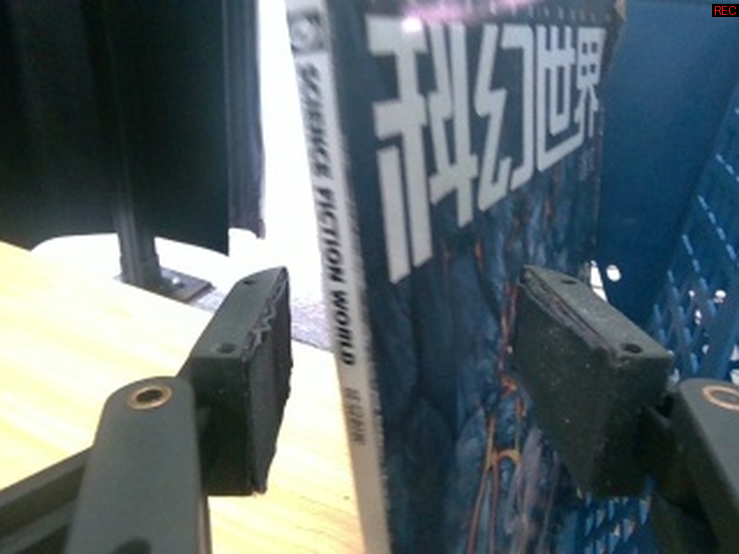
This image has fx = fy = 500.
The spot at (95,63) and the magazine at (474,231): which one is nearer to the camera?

the magazine at (474,231)

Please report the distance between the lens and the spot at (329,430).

~0.331 meters

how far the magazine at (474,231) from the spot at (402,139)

~0.032 meters

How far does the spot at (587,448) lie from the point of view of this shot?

~0.078 meters

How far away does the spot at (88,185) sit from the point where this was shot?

~1.417 meters

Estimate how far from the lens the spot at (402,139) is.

~0.084 meters

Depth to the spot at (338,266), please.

~0.066 meters

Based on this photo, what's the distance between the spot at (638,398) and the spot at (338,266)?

~0.047 meters

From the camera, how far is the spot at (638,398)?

~0.072 meters

